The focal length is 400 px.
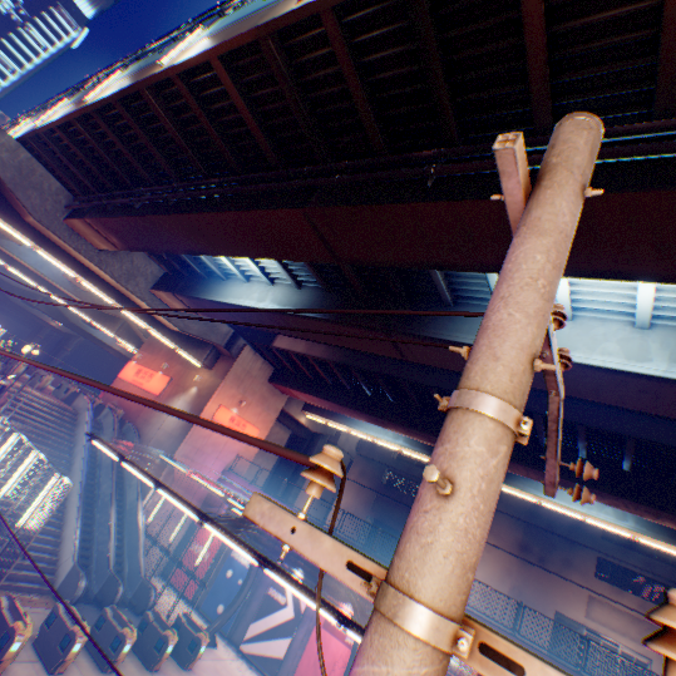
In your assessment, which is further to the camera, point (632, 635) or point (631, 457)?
point (632, 635)

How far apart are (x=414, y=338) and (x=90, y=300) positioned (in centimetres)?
3154

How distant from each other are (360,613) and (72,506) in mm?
15137

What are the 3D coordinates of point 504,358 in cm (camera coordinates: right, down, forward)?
(50, 6, 118)

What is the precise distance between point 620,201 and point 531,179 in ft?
4.87

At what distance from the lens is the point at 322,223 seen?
10.1 meters

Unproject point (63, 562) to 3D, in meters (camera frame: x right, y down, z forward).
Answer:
(-12.34, 10.05, 19.65)

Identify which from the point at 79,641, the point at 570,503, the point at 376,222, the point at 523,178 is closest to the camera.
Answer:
the point at 523,178

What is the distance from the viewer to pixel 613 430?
1553 centimetres

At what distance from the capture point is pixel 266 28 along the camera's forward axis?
7.85 metres

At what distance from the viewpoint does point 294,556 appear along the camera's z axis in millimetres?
23681

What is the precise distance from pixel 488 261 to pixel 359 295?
23.8 ft

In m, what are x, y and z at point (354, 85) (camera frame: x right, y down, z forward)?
(0.34, -5.17, 7.89)

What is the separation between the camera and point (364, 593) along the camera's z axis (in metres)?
1.23

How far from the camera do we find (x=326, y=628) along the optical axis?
20.7m

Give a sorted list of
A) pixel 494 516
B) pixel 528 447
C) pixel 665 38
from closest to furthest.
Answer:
1. pixel 665 38
2. pixel 528 447
3. pixel 494 516

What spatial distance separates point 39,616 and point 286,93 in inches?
816

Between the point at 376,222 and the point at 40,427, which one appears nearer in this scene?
the point at 376,222

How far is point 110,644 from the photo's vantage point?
633 inches

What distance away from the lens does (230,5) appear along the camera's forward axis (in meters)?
10.7

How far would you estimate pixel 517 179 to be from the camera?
152 cm

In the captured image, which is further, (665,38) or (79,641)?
(79,641)

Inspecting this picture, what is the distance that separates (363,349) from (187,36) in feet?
39.4
